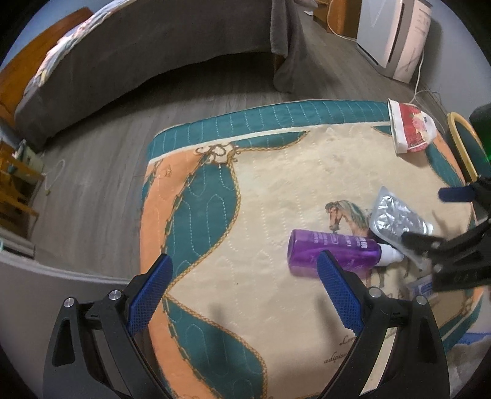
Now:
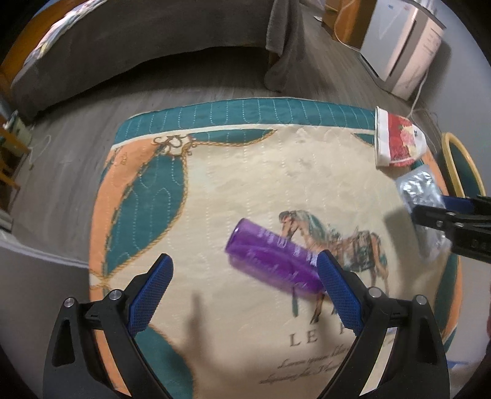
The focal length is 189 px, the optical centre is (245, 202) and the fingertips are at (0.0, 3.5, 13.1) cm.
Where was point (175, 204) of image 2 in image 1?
[230, 208]
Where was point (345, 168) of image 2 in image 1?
[371, 158]
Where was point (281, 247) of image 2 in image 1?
[335, 243]
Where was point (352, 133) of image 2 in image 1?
[372, 127]
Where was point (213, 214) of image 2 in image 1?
[268, 213]
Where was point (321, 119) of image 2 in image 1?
[344, 117]
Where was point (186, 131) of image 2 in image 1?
[227, 140]
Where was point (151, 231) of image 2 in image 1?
[210, 237]
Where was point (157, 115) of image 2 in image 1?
[193, 127]
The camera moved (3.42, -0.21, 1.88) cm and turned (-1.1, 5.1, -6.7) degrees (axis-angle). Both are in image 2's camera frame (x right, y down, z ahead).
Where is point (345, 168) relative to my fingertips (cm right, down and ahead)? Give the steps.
Match in image 1: (371, 158)
Lens distortion: too large to triangulate
Estimated depth ~ 18.9 cm
Right of the camera ~ 11.2 cm
Down from the camera ~ -3.9 cm
Offset = (right, down, depth) - fingertips = (11.2, -3.9, 18.9) - (0.0, 3.5, 13.1) = (11.2, -7.4, 5.8) cm
Between the fingers? no
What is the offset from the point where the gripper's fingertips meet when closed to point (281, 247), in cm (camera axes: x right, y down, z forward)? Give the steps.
Match in image 1: (335, 243)
Lens distortion: too large to triangulate
Estimated depth ~ 13.5 cm
Right of the camera = (x - centre x) * depth / focal length = (281 - 245) * 13.5 / 189 = 2.6 cm
Down from the camera = (y - centre y) * depth / focal length = (247 - 202) * 13.5 / 189 = 3.2 cm
Offset = (right, down, depth) - fingertips = (2.6, 3.2, 13.5) - (0.0, 3.5, 13.1) = (2.6, -0.3, 0.4) cm
Between the fingers? maybe
